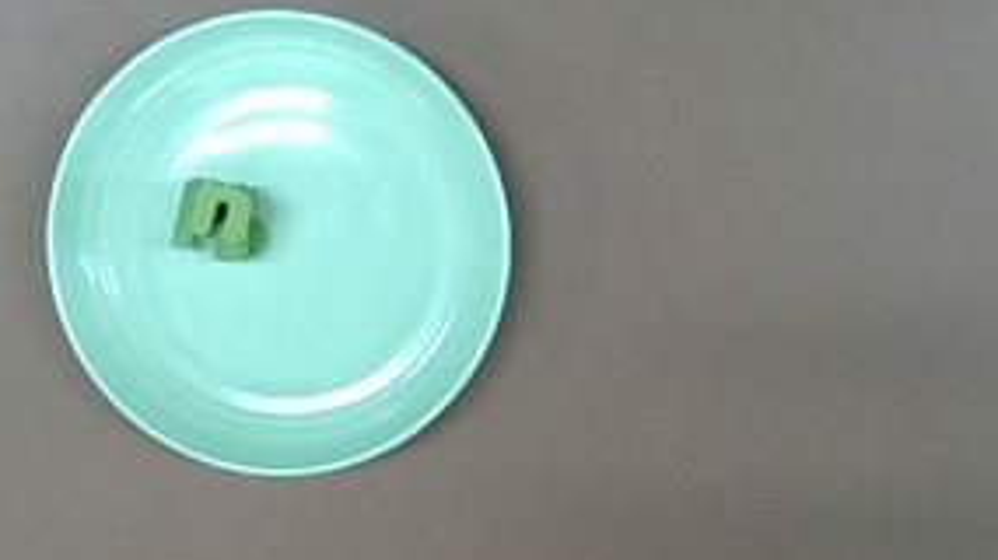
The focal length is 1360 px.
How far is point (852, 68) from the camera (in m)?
0.581
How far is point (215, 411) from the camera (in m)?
0.605
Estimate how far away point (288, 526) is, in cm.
62.4
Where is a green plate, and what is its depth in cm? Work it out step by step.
Pixel: (390, 355)
Endpoints: (47, 243), (513, 243)
Span in pixels = 513 - 47 = 466 px
Physical span ~ 20.1 cm
Distance = focal length * physical span / span in pixels = 1360 * 20.1 / 466 = 58.7 cm
